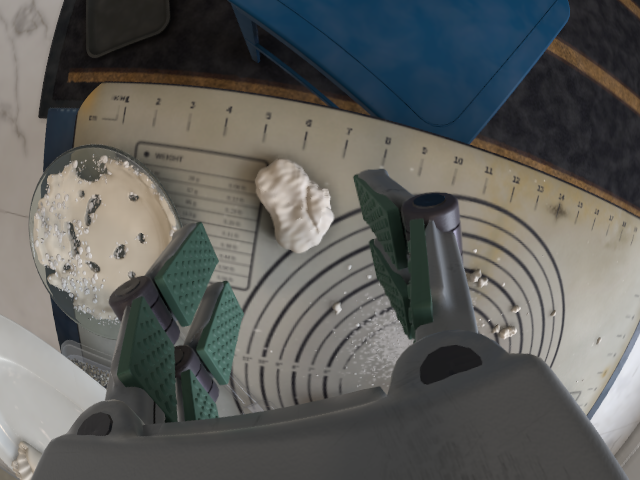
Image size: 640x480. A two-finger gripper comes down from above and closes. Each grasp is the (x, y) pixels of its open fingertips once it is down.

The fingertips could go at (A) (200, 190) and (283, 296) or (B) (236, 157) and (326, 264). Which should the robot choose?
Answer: B

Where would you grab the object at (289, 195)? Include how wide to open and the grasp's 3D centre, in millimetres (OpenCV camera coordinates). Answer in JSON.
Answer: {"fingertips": [[254, 220], [343, 182]], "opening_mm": 61, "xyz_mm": [-14, -24, 204]}

